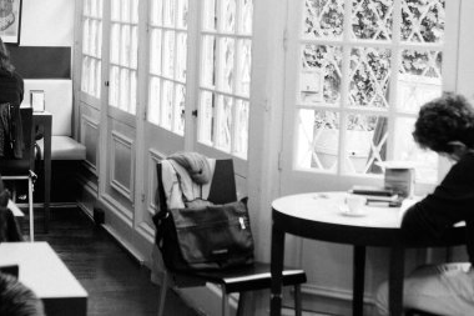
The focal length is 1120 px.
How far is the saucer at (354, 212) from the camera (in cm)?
496.5
